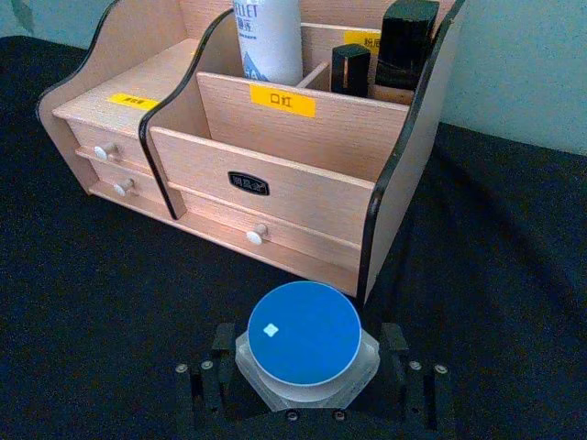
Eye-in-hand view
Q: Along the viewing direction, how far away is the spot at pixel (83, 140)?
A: 30.5 cm
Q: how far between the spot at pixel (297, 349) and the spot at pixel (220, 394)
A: 4.6 cm
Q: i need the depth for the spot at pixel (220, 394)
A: 12.3 cm
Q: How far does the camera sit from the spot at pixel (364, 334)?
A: 18.0 cm
